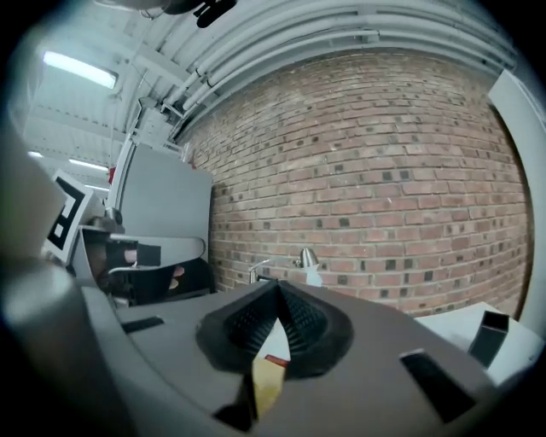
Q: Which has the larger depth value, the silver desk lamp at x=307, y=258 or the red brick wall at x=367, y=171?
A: The red brick wall.
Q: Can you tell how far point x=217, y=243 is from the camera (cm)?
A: About 79.8 cm.
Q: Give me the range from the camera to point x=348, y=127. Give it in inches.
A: About 19.4 in.
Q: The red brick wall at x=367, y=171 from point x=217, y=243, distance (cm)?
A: About 91.8 cm.
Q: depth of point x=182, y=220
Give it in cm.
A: About 59.3 cm.
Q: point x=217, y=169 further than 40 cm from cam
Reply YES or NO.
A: YES.
